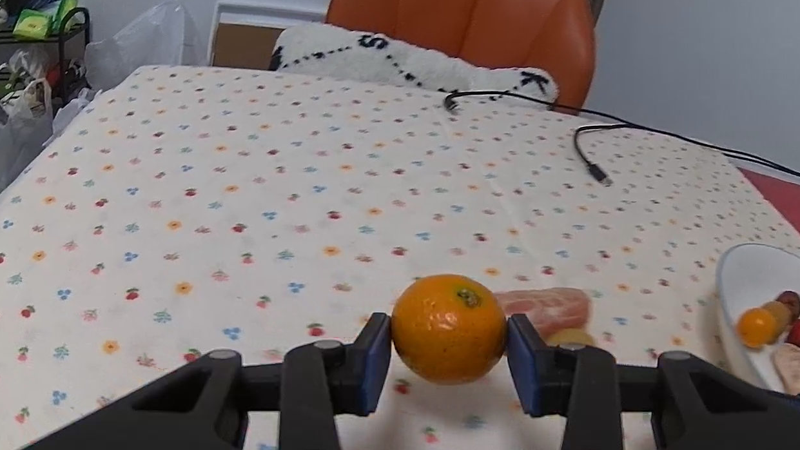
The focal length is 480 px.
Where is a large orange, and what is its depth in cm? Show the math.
Location: (448, 322)
Opposite edges: (391, 329), (505, 329)
Apparent size = 505 − 391 = 114 px
Real size ≈ 3.4 cm
Distance from the camera = focal length × real size / apparent size = 480 × 3.4 / 114 = 14.3 cm
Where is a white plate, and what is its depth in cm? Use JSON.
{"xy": [755, 273], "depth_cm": 28.9}
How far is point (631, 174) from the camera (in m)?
0.439
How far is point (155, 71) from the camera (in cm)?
37.0
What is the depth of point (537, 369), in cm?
10.7
